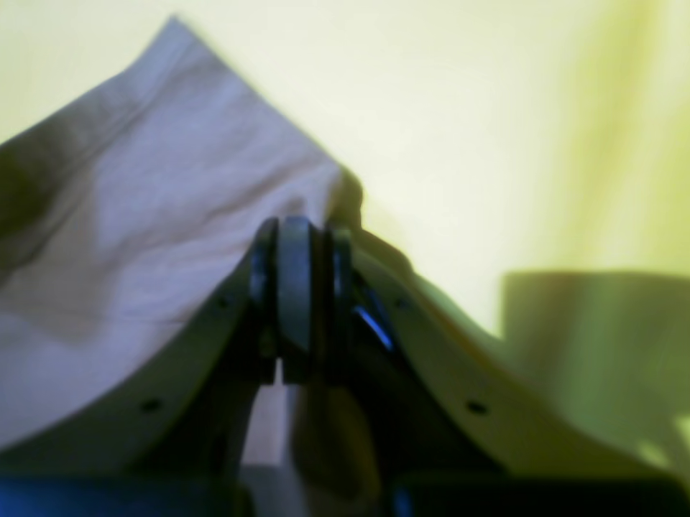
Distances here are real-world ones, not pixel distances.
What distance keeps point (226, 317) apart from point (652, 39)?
0.421 ft

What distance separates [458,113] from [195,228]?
87 millimetres

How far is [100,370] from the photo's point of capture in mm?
127

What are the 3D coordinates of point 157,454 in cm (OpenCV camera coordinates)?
(-2.4, 2.5, 4.7)

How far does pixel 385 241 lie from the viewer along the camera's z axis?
0.117 meters

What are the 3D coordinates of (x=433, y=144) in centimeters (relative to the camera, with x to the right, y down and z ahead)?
(2.5, -3.3, 11.8)

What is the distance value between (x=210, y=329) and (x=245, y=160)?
0.211 ft

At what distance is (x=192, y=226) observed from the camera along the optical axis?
0.406ft

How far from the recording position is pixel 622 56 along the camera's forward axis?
0.110 m

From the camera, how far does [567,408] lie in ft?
0.342

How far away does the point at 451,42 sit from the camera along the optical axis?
11.9 cm

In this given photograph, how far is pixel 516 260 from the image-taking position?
0.362ft

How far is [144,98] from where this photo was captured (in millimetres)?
127

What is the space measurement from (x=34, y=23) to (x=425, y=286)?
192mm

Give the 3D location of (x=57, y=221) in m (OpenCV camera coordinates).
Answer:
(-0.103, -0.013, 0.132)

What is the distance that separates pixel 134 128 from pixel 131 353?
0.076 m

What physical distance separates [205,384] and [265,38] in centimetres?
11.8

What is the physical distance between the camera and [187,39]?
133 millimetres
